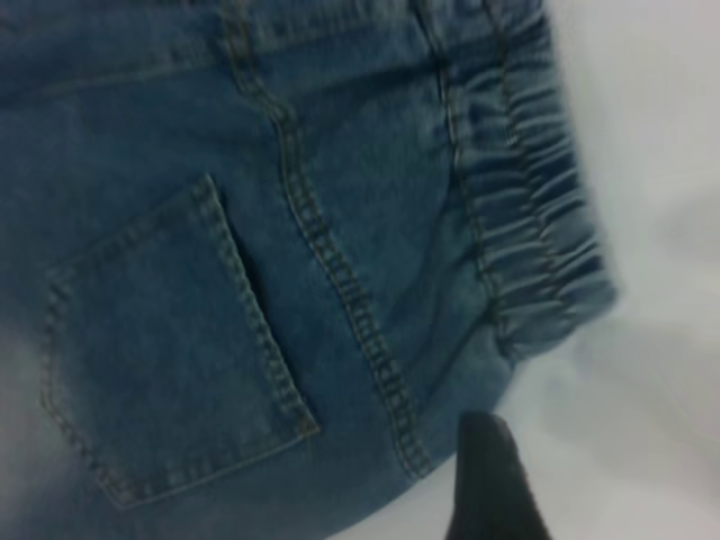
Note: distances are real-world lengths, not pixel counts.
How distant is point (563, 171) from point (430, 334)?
0.078 meters

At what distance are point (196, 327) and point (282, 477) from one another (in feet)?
0.246

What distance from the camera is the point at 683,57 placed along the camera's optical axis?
0.838 feet

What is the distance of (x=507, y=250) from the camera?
0.832 feet

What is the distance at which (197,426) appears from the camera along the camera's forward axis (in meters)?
0.305

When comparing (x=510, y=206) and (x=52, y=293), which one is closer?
(x=510, y=206)

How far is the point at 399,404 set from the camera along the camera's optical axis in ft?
0.897

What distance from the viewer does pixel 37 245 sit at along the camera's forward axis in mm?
336

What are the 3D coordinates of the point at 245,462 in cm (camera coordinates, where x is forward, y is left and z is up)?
(29.8, 4.7, -8.1)

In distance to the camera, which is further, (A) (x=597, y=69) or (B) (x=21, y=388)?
(B) (x=21, y=388)

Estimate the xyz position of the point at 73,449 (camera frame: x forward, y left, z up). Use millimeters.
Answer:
(335, 136, -84)

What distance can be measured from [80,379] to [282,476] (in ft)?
0.367

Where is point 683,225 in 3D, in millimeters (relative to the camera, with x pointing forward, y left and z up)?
(255, -121, 19)

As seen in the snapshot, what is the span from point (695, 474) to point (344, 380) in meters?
0.136

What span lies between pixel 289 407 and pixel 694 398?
0.512 ft

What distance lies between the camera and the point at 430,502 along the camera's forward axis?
0.948 ft

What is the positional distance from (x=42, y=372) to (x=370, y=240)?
18.5cm

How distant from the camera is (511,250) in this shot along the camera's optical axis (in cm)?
25.3

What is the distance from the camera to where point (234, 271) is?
0.954 feet

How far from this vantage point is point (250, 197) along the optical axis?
0.287 m
